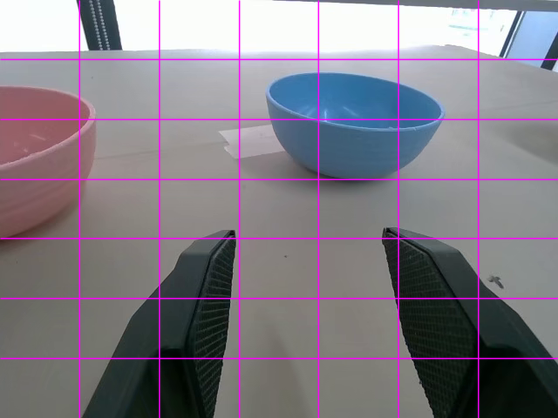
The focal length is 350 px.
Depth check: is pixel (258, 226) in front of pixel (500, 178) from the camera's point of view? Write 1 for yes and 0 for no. 1
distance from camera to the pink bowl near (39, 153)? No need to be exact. around 162 millimetres
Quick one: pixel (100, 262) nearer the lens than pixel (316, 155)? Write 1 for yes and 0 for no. 1
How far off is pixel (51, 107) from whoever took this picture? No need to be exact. around 235 millimetres
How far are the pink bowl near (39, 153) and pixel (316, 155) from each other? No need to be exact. around 161 millimetres
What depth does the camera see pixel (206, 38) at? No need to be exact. around 878 millimetres
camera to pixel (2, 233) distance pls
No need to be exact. around 175 millimetres
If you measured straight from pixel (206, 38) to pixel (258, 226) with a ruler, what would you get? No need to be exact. around 814 millimetres
